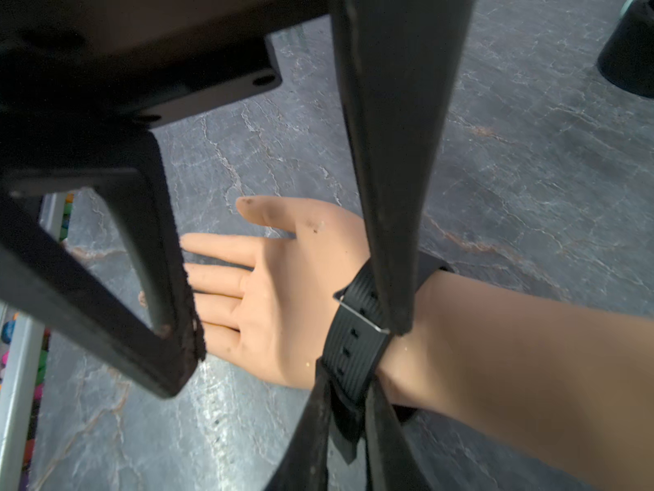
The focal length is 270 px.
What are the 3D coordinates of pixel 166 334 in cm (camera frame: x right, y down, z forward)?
(-4.9, 2.5, 8.9)

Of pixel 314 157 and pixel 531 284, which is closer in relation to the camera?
pixel 531 284

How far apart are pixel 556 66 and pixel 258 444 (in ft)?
1.291

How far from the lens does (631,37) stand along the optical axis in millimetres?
216

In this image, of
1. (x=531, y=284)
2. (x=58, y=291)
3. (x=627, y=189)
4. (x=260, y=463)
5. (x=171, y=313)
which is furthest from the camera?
(x=627, y=189)

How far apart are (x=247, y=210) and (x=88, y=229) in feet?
0.514

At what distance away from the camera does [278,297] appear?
0.139 metres

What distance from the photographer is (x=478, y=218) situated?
0.184 m

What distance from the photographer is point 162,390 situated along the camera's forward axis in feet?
0.273

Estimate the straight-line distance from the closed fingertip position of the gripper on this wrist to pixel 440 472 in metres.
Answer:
0.069

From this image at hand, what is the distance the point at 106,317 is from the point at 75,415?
0.133m

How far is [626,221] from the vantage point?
0.168 metres

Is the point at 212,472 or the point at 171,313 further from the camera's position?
the point at 212,472

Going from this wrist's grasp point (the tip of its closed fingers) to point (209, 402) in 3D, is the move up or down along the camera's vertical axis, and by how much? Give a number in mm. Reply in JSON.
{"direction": "down", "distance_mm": 28}

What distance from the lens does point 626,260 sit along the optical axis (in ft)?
0.511

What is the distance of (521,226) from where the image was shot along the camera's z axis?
17.7cm

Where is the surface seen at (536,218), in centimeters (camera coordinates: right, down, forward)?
(14.4, -1.7, 17.8)

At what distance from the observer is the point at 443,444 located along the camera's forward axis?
0.416ft

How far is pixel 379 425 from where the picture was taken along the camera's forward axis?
0.234 feet

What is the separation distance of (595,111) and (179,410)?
37.1cm

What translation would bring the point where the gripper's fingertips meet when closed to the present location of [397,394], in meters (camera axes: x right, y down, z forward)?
(0.018, -0.001, -0.001)

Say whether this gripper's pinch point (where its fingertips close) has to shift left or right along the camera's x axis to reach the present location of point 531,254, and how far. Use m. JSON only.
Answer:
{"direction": "right", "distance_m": 0.123}

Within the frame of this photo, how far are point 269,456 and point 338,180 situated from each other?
16.9 cm

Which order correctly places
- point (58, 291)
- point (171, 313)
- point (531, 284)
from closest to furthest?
1. point (58, 291)
2. point (171, 313)
3. point (531, 284)

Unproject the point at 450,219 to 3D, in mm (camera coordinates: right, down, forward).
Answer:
(87, -17, 187)

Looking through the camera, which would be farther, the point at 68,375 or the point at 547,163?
the point at 547,163
